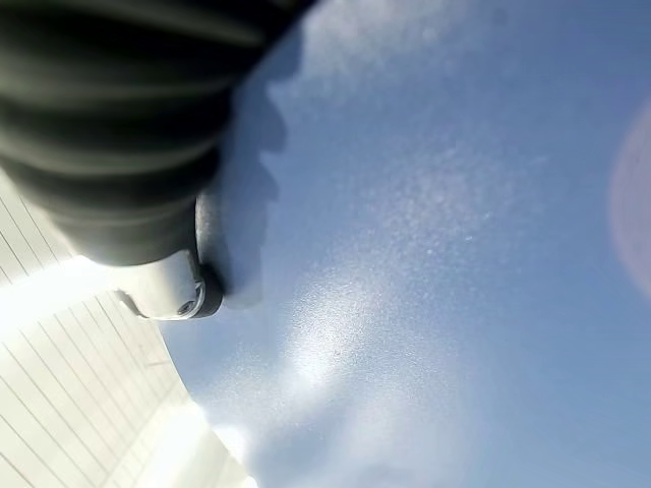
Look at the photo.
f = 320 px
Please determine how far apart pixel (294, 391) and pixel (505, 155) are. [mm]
The distance is about 99 millimeters.
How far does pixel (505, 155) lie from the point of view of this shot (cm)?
It's roughly 5.8 centimeters from the lens.
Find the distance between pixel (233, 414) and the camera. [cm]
About 14.3 centimeters from the camera.
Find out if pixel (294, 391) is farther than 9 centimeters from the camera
Yep
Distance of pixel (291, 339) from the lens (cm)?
That's 10.6 centimeters.
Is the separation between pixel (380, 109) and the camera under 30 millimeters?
Nope
